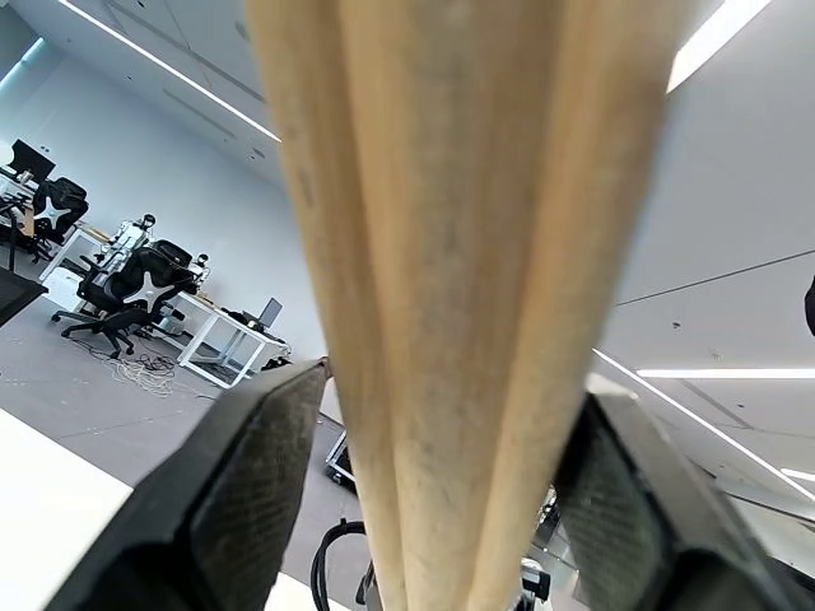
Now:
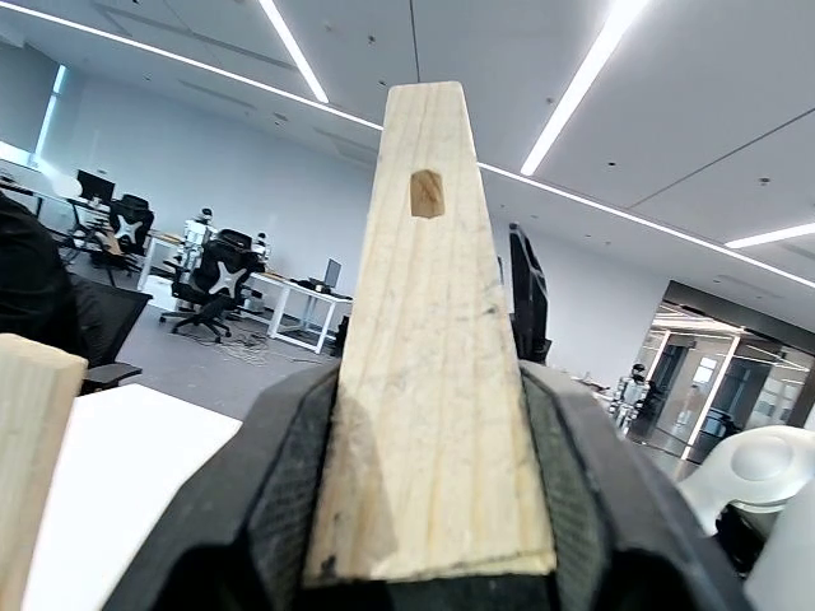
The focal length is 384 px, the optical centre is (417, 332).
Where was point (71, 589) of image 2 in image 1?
out of view
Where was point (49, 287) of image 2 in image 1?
out of view
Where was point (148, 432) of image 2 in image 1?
out of view
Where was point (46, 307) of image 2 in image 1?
out of view
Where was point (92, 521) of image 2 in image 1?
out of view
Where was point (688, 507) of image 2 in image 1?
on the gripper
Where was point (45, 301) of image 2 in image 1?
out of view
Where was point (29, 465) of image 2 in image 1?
out of view
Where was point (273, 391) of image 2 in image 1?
on the gripper
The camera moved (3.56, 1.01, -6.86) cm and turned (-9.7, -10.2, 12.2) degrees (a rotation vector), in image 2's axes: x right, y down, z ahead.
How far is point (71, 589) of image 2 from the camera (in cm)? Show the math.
In image 1: out of view, so can't triangulate
Estimated depth ≈ 31.4 cm
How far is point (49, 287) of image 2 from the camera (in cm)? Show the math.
In image 1: out of view, so can't triangulate
Estimated depth ≈ 85.3 cm
